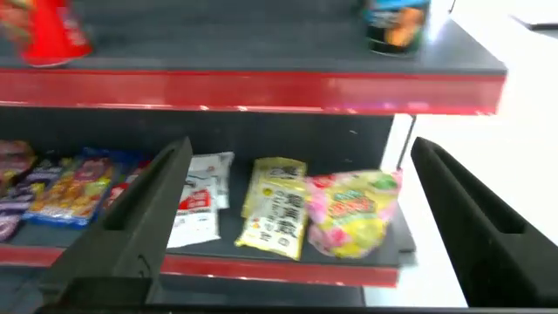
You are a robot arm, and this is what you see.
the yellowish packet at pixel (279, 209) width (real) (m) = 0.119
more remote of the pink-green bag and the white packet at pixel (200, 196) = white packet
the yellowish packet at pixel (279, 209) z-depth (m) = 0.648
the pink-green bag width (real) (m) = 0.155
